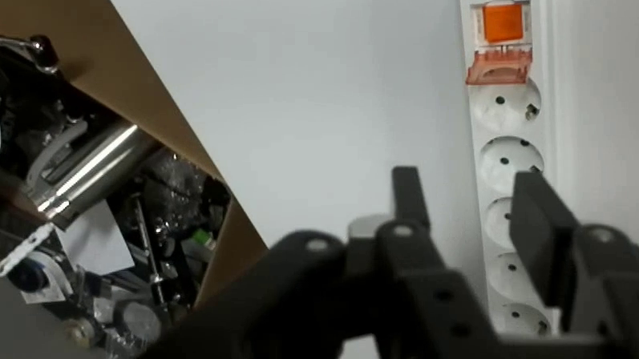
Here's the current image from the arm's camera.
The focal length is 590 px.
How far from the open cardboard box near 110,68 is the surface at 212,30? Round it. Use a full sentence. As the crow flies, the surface at 212,30 to the open cardboard box near 110,68 is 53 cm.
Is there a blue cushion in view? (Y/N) N
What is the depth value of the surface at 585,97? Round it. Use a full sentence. The depth at the surface at 585,97 is 35 cm.
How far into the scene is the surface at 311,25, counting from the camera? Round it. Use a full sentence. The photo places the surface at 311,25 at a depth of 41 cm.
